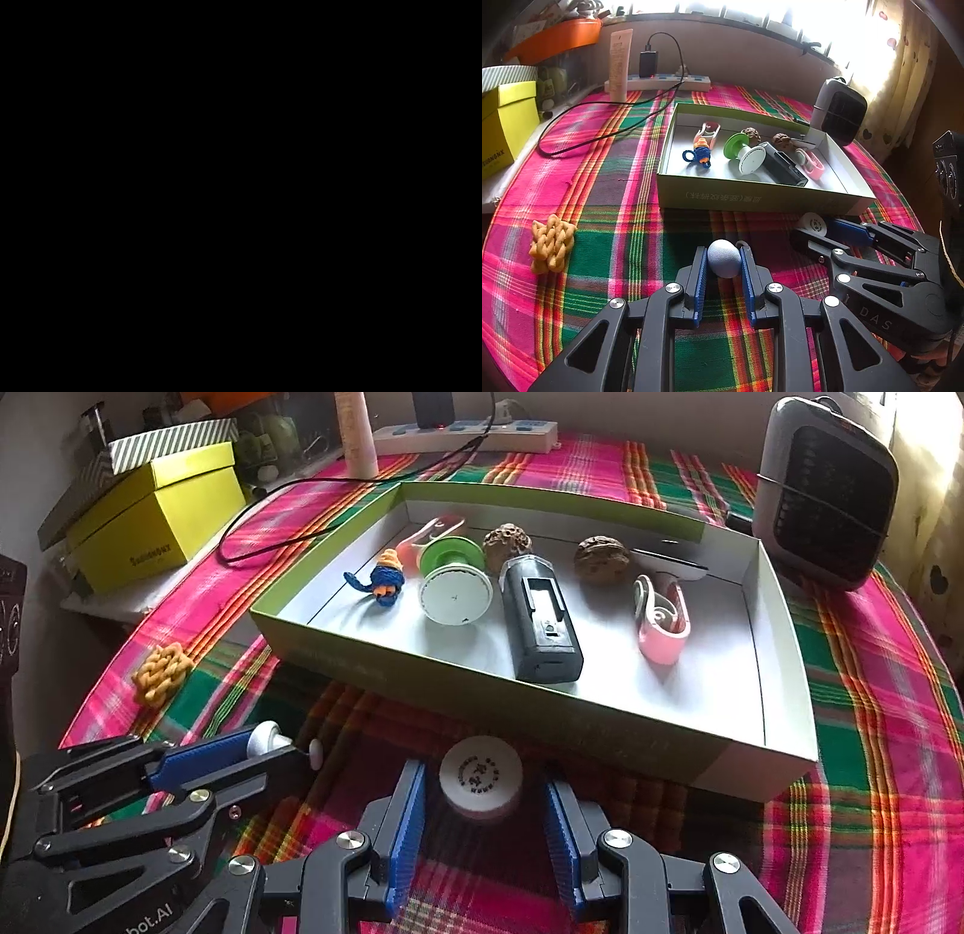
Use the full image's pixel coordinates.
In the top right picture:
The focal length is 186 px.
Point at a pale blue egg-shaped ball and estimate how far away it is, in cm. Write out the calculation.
Location: (724, 258)
Edges: (724, 239), (724, 278)
Apparent span = 278 - 239 = 39 px
Real span ≈ 2.4 cm
Distance from the camera = focal length × real span / apparent span = 186 × 2.4 / 39 = 11.4 cm
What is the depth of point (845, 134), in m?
0.307
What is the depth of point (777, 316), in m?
0.064
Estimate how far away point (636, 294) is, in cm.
10.1
